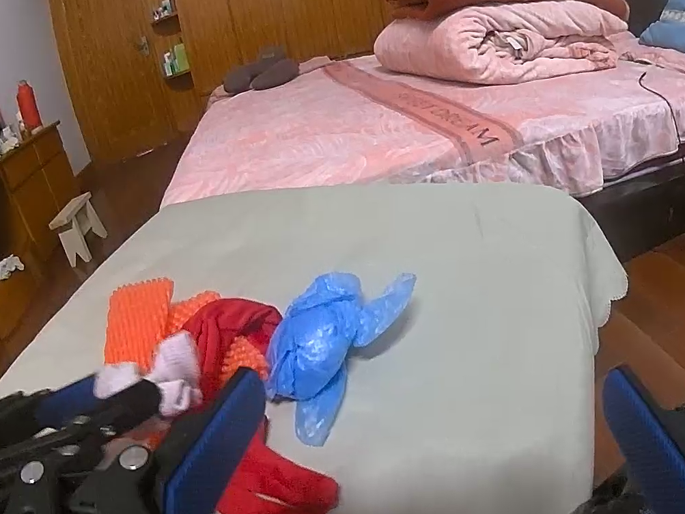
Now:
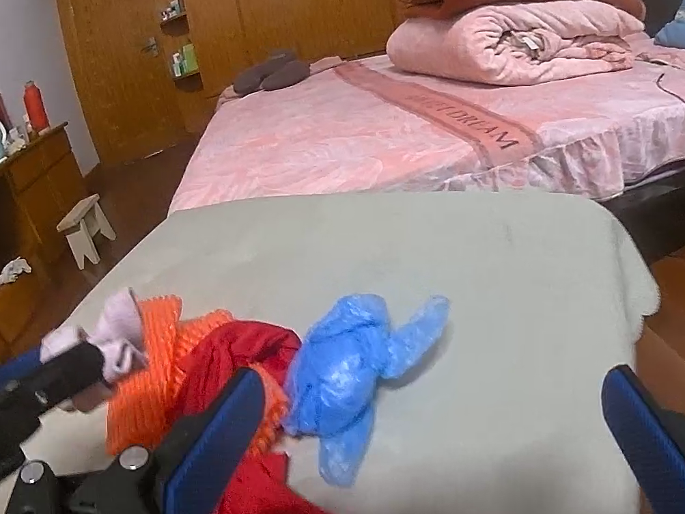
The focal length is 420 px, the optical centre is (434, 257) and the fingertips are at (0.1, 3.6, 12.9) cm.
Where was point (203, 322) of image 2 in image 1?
[193, 302]
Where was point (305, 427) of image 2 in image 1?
[283, 391]
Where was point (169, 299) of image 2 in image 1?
[162, 281]
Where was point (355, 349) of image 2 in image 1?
[329, 319]
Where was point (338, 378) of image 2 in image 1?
[313, 344]
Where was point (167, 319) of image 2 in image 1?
[160, 299]
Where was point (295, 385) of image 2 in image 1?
[275, 353]
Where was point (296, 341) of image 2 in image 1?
[278, 316]
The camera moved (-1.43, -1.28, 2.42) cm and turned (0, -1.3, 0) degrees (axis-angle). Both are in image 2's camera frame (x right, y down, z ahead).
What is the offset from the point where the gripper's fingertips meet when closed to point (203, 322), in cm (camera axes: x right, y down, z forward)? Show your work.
Match in image 1: (193, 302)
Lens distortion: too large to triangulate
Depth ≈ 28.3 cm
Right of the camera ≈ -17.7 cm
Down from the camera ≈ 5.0 cm
From the fingertips = (right, down, depth) − fingertips = (-17.7, 5.0, 28.3) − (0.1, 3.6, 12.9) = (-17.8, 1.4, 15.4) cm
If I closed now, would that point be between the fingertips? no
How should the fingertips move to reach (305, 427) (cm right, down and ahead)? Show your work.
Match in image 1: (283, 391)
Lens distortion: too large to triangulate
Depth ≈ 20.9 cm
Right of the camera ≈ -7.1 cm
Down from the camera ≈ 9.3 cm
From the fingertips = (right, down, depth) − fingertips = (-7.1, 9.3, 20.9) − (0.1, 3.6, 12.9) = (-7.2, 5.7, 8.0) cm
If I closed now, would that point be between the fingertips? no
